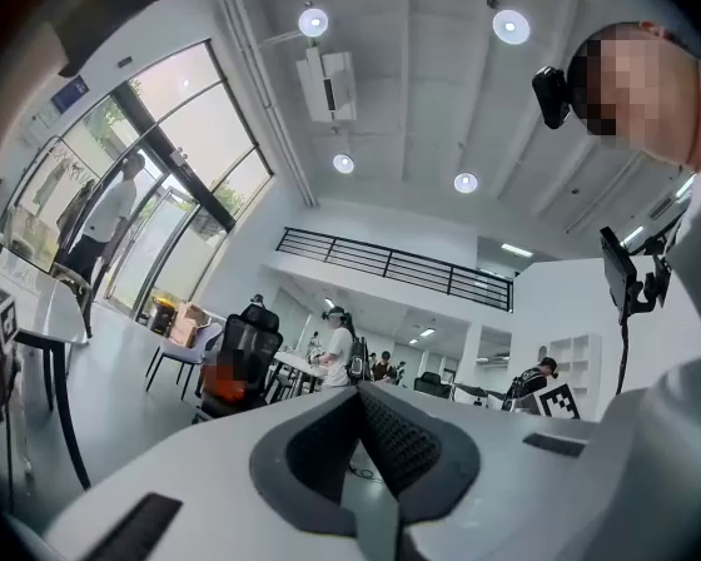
The image puts the surface at [326, 361] at a depth of 5 ft.
Along the camera's viewing axis, the surface at [278, 165] is 14 ft out.
Between the surface at [224, 318] and the surface at [278, 205], the one lying at greater depth is the surface at [278, 205].
The surface at [292, 178] and the surface at [278, 165] are 2 ft apart.
Seen from the camera, the surface at [502, 286] lies at a depth of 13 ft.
The surface at [292, 178] appears at a camera distance of 16 ft.
